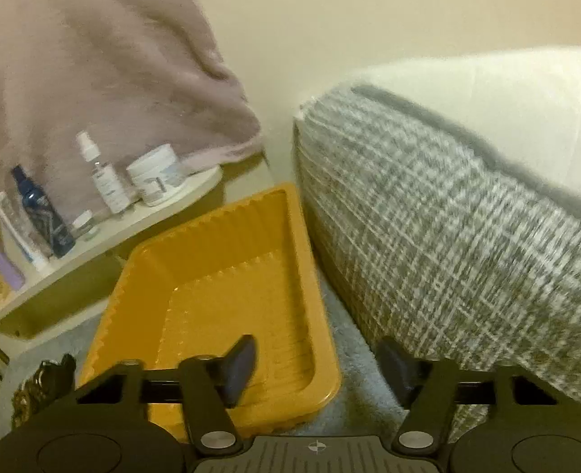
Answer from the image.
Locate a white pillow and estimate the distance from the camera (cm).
(543, 108), 29.8 cm
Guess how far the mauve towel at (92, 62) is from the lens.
33.5 cm
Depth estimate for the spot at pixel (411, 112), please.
22.9 cm
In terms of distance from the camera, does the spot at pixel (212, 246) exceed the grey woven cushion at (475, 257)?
yes
